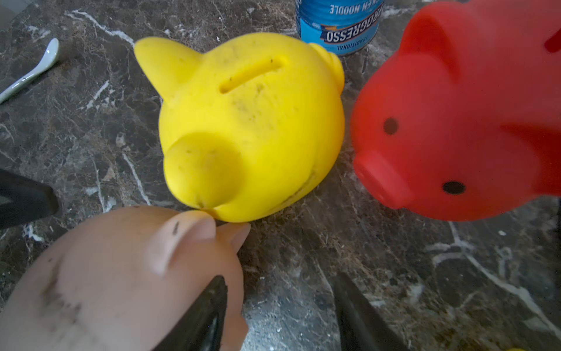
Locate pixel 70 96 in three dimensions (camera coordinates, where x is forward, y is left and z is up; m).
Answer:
(0.238, 0.255, 0.088)

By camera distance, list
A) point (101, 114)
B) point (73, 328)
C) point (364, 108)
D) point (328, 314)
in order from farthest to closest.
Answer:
point (101, 114) > point (328, 314) > point (364, 108) > point (73, 328)

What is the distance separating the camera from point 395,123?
9.4 cm

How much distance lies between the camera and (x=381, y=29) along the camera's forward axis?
201 millimetres

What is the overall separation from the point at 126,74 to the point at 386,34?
11.57 inches

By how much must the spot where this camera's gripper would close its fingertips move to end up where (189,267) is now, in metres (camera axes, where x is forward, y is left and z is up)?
(0.001, 0.045, 0.008)

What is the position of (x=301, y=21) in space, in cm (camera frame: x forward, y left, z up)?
(18.7, -2.1, 13.6)

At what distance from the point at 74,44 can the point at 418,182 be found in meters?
0.411

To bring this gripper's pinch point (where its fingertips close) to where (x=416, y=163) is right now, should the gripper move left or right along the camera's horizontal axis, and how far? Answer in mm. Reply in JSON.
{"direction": "right", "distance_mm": 64}

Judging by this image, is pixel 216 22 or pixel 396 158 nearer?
pixel 396 158

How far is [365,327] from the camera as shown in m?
0.064

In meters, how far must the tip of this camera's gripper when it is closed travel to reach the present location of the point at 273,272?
0.071

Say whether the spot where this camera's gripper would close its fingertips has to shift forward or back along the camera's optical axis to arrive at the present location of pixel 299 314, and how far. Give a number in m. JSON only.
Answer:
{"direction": "forward", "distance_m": 0.057}

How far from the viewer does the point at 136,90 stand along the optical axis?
0.743ft

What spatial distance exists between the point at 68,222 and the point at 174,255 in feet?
0.650

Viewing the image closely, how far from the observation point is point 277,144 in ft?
0.284

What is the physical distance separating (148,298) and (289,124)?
0.093 metres

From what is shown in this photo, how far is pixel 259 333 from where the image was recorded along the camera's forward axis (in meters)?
0.153

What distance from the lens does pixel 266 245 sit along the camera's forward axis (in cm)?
16.7

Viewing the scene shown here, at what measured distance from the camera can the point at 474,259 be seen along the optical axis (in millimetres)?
145

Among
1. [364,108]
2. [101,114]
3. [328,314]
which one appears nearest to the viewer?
[364,108]

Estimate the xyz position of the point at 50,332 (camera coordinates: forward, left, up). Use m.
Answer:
(0.075, 0.088, -0.056)

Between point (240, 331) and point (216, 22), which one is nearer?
point (240, 331)

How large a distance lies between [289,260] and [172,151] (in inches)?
4.89

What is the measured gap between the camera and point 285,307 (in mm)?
155

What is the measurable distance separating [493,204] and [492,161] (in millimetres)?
23

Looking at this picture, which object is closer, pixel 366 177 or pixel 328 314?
pixel 366 177
